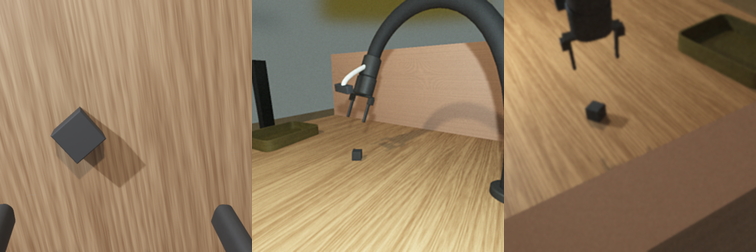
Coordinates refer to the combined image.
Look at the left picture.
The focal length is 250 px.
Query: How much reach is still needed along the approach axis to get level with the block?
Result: 104 mm
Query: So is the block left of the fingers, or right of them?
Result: left
